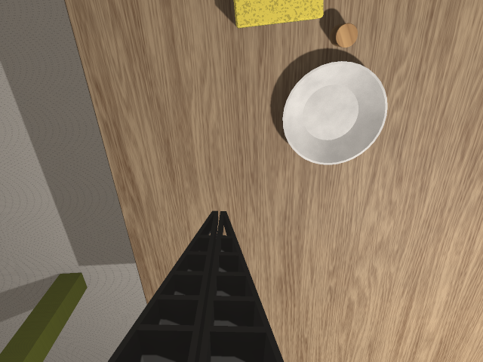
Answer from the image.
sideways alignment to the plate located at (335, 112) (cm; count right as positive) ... 14.3
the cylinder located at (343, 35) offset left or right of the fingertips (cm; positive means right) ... 13.2
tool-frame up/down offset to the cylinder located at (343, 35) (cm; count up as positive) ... 6.9
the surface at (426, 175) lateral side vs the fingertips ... right
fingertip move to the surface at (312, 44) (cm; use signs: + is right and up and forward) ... [10.1, 5.6, 30.4]
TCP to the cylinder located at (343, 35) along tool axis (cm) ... 27.8
